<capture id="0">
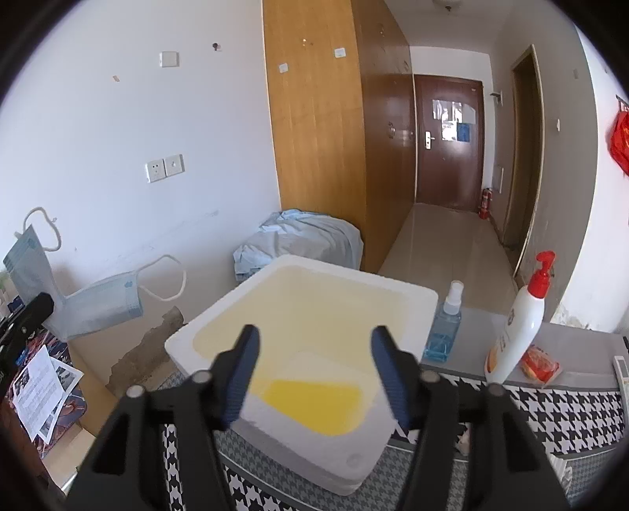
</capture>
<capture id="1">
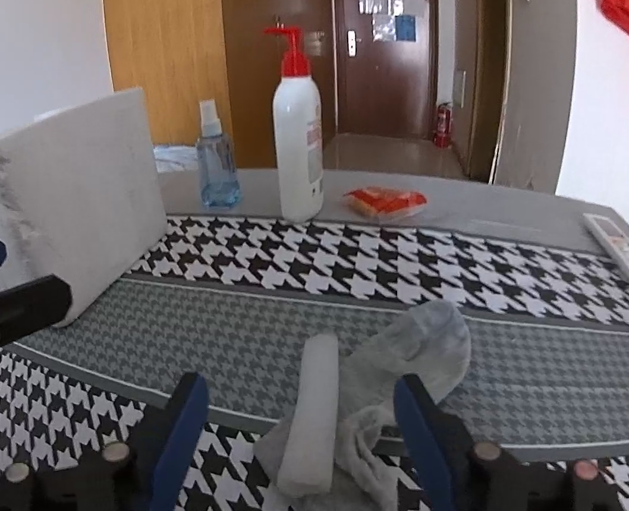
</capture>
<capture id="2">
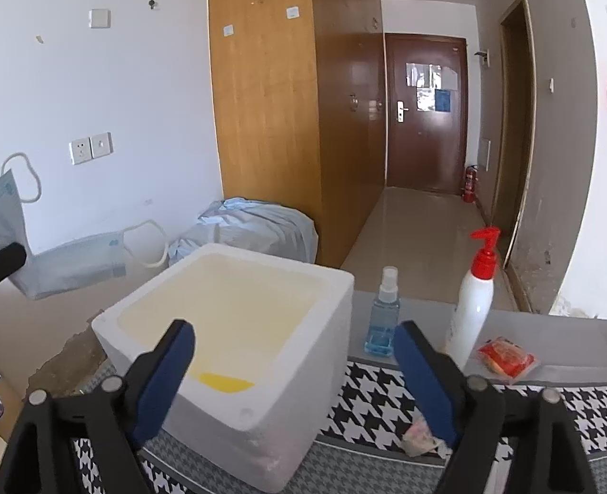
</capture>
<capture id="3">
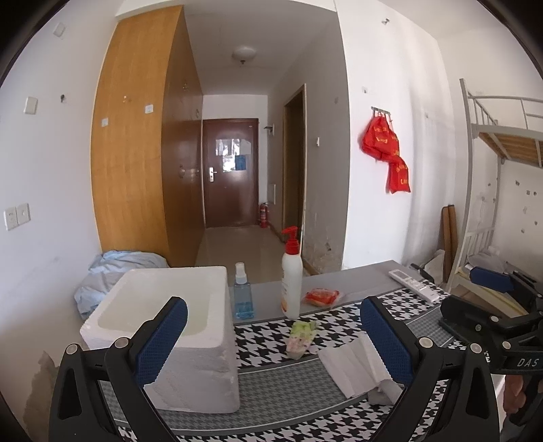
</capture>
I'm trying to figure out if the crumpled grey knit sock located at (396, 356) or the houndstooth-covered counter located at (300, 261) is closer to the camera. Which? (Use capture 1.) crumpled grey knit sock
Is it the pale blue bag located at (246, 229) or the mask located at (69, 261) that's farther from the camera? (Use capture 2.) pale blue bag
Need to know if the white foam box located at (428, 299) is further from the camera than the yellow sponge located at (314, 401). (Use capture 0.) No.
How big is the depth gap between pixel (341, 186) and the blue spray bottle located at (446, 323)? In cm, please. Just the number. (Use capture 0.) 102.9
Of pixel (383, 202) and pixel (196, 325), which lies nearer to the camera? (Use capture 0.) pixel (196, 325)
